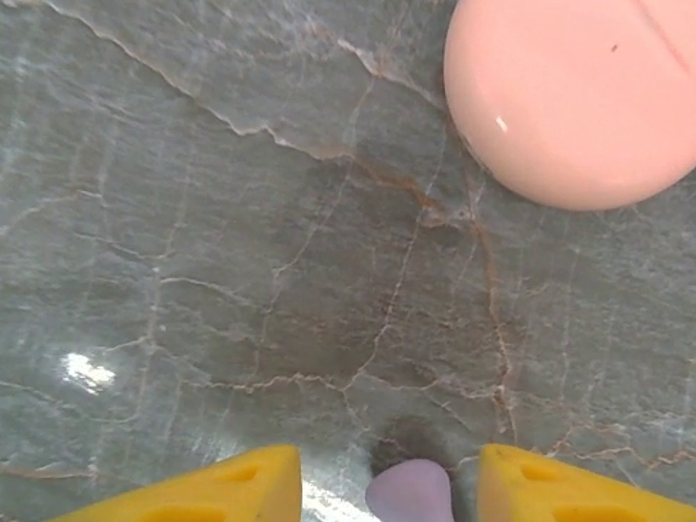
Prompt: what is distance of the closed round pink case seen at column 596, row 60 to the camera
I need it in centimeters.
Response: 8.4 cm

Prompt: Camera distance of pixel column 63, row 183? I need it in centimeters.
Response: 11.3 cm

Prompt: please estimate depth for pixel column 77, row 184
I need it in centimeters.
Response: 11.3 cm

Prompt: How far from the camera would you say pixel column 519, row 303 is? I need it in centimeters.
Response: 10.9 cm

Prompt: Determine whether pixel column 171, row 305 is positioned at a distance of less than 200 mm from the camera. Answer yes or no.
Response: Yes

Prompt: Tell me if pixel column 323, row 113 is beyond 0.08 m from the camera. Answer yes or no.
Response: Yes

